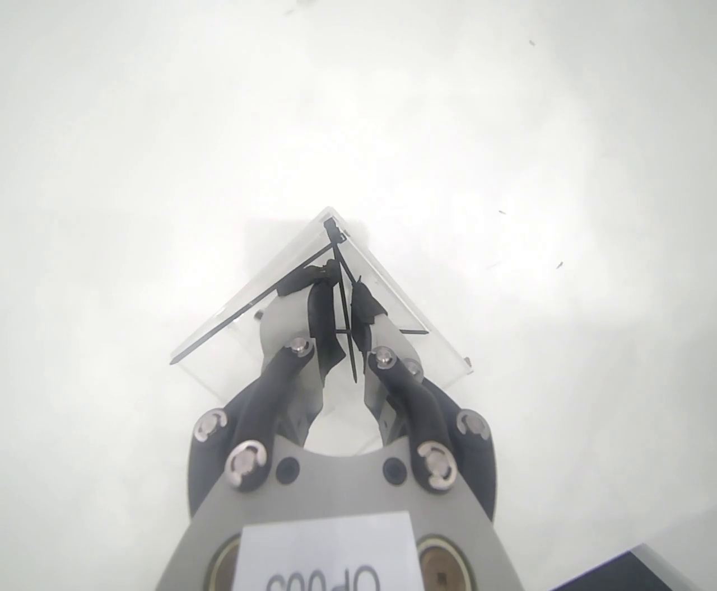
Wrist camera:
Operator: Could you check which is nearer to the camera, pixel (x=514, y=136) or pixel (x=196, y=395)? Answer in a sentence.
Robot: In the comparison between pixel (x=514, y=136) and pixel (x=196, y=395), the closer to the camera is pixel (x=514, y=136).
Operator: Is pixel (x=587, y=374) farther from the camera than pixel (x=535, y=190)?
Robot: yes
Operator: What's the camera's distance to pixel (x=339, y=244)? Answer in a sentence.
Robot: From the lens, pixel (x=339, y=244) is about 13.9 cm away.
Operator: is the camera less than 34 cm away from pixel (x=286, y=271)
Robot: yes
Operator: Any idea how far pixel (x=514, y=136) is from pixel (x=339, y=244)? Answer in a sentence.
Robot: The actual distance between pixel (x=514, y=136) and pixel (x=339, y=244) is close to 10.8 cm.
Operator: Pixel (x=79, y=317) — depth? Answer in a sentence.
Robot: In this image, the depth of pixel (x=79, y=317) is roughly 14.8 cm.
